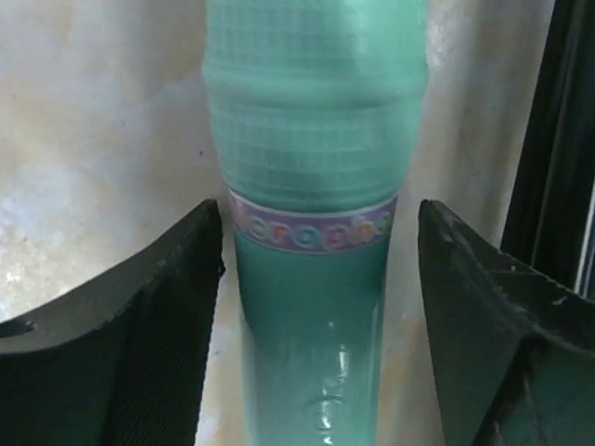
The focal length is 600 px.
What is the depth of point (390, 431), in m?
0.182
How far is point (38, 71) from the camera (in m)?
0.136
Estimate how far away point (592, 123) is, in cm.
12.3
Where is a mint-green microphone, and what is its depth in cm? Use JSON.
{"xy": [313, 69], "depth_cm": 10.7}
